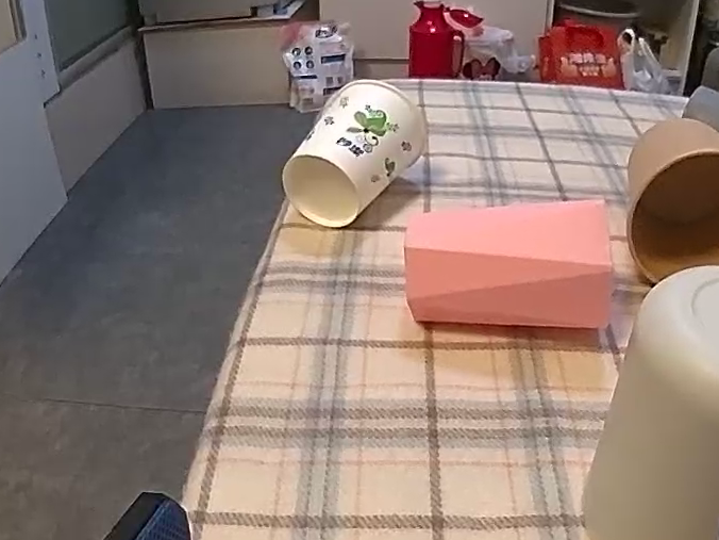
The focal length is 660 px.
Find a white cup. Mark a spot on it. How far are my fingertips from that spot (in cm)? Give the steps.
Where the fingertips would meet: at (453, 487), depth: about 13.1 cm
White cup: at (368, 136), depth: about 38.5 cm
Ahead = object depth - fingertip depth = 38.5 - 13.1 = 25.4 cm
Right of the fingertips: about -5.2 cm
Down from the fingertips: about -14.4 cm
Distance = sqrt(ahead^2 + right^2 + down^2) = sqrt(25.4^2 + (-5.2)^2 + (-14.4)^2) = 29.7 cm
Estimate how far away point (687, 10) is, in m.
1.915
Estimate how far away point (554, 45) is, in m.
1.780
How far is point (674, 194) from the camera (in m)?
0.413
